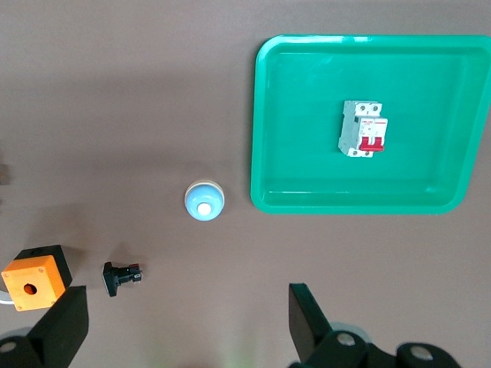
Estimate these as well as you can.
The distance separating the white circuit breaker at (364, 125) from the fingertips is 377 mm.
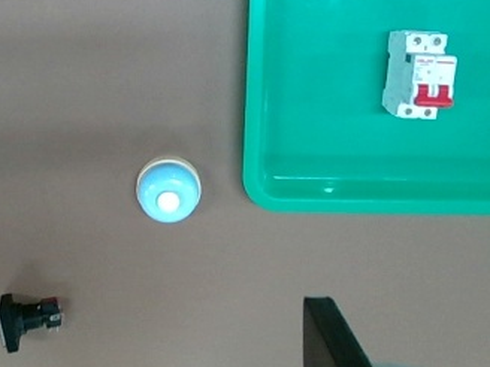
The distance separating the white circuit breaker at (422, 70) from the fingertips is 406 mm.
